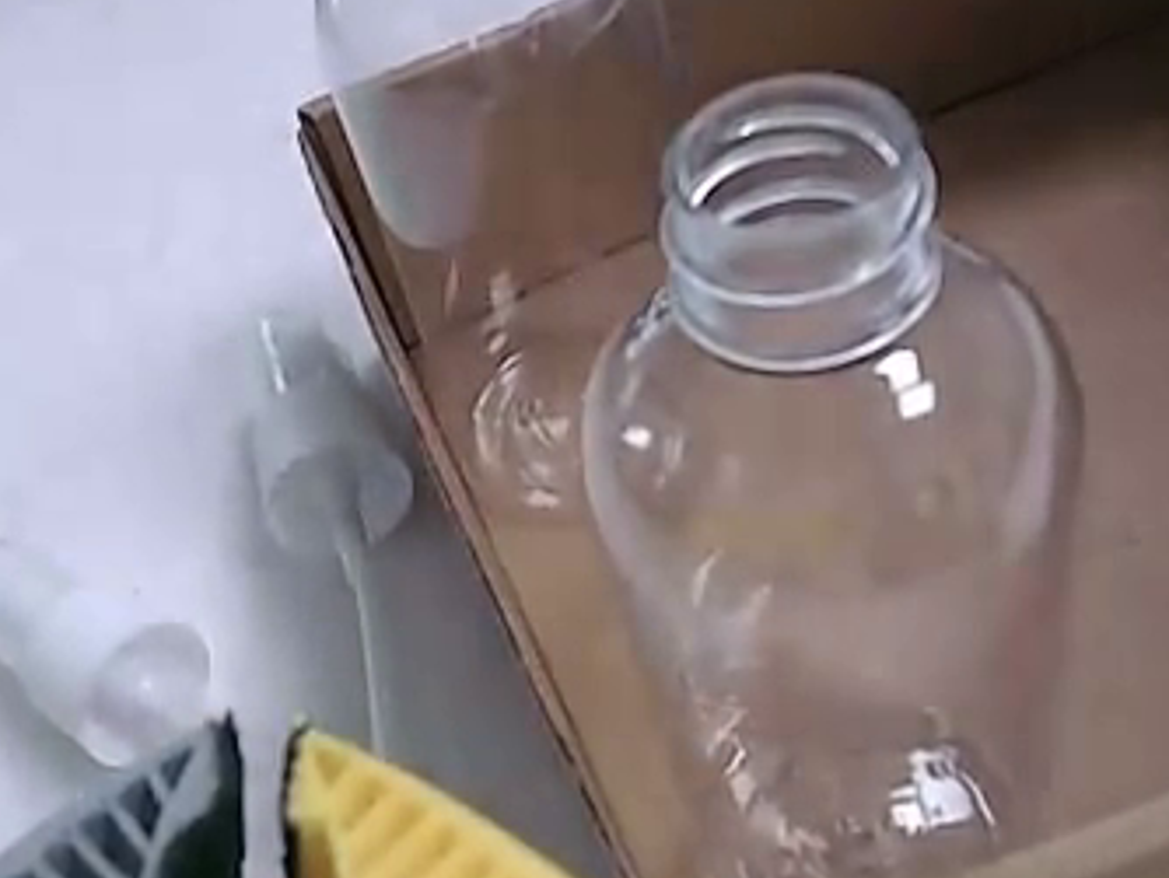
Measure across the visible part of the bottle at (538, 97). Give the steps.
True size ≈ 4.2 cm
Edges: (357, 161), (664, 54)
Size in the image = √((664 − 357)² + (161 − 54)²) = 325 px
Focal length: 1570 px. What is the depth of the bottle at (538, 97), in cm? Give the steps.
Depth = focal length × true size ÷ size in the image = 1570 × 4.2 ÷ 325 = 20.3 cm
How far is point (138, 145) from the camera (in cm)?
32.7
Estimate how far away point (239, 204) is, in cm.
30.5
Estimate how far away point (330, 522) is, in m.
0.24
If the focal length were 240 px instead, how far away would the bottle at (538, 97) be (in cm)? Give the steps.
Depth = focal length × true size ÷ size in the image = 240 × 4.2 ÷ 325 = 3.1 cm
